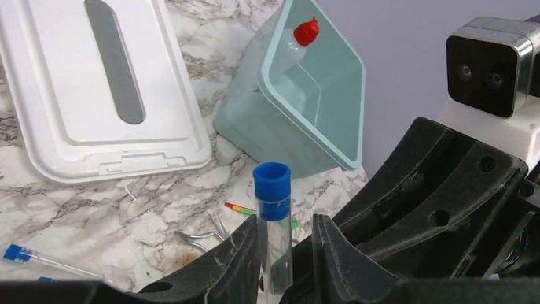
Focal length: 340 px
(1) Would a small move of the gripper to the camera's right take it farther from the white lid?
Solution: Yes
(2) Is it false that the white lid sits left of the photo's centre?
Solution: No
